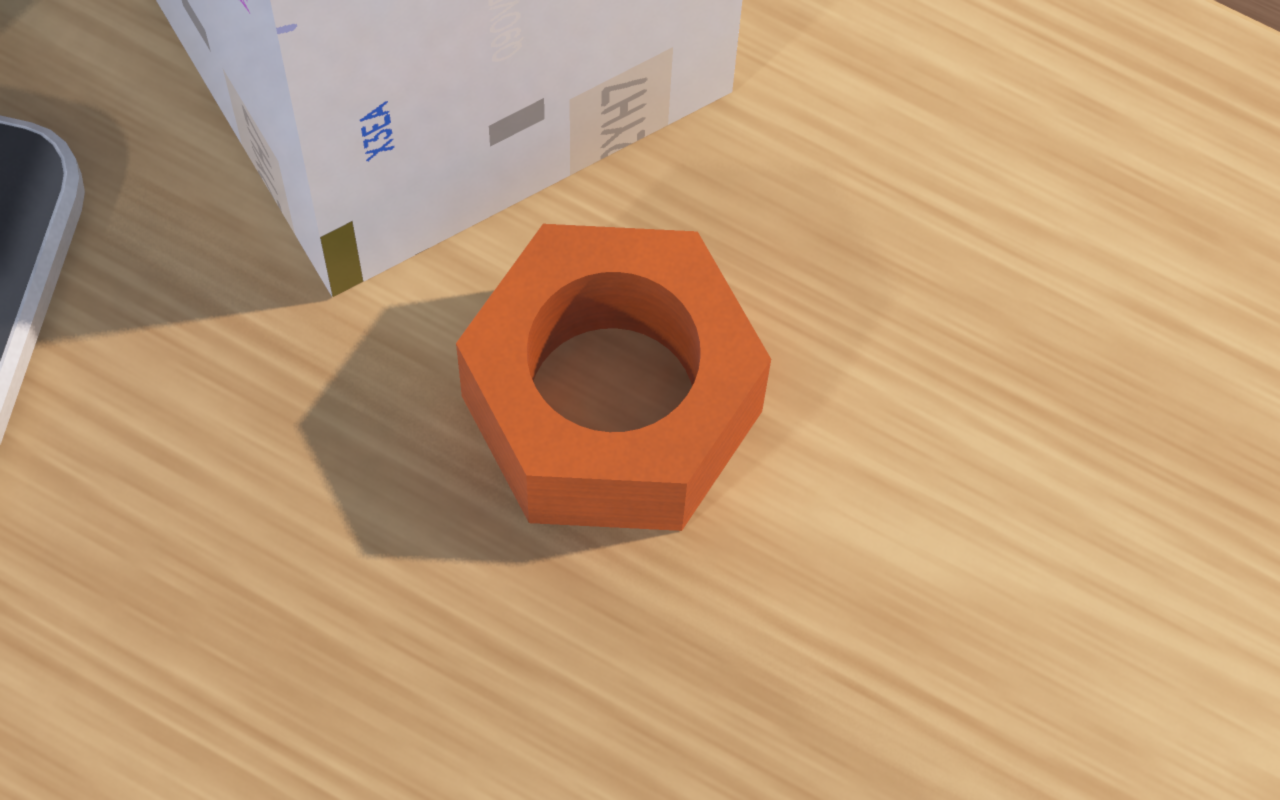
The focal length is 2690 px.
From this vantage point, how far off is point <1157, 723>?
a. 18.0 cm
b. 38.2 cm
c. 80.9 cm
b
Say the depth of the nut at <637, 298>.
a. 161.6 cm
b. 79.5 cm
c. 328.8 cm
d. 39.1 cm
d
Estimate depth: point <925, 714>.
a. 8.5 cm
b. 38.1 cm
c. 14.0 cm
d. 23.1 cm
b
Distance from camera to point <749, 340>: does it exceed 18 cm?
a. Yes
b. No
a
